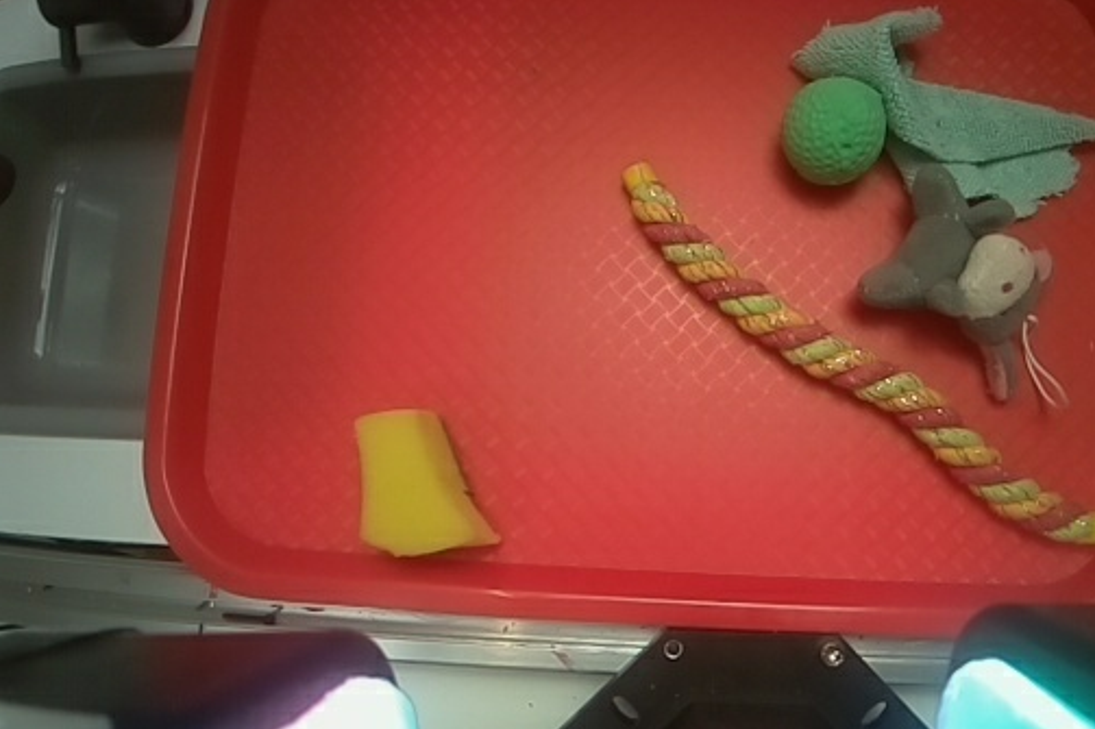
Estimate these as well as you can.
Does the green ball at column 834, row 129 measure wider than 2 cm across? yes
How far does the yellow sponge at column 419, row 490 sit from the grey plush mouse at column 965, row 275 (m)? 0.213 m
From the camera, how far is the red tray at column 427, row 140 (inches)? 12.1 in
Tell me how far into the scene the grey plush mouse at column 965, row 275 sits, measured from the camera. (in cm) 25.7 cm
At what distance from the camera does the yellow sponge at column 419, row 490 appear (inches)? 10.2 in
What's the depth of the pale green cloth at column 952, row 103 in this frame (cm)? 28.9 cm
